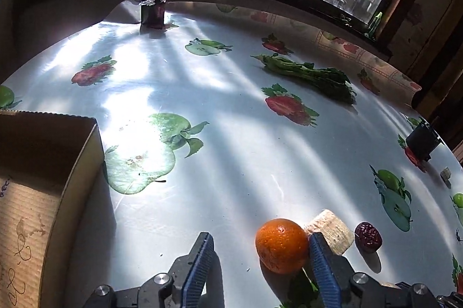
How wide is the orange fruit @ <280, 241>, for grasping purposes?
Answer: 30 millimetres
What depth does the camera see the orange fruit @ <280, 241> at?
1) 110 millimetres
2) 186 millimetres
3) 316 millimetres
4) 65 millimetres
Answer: 1)
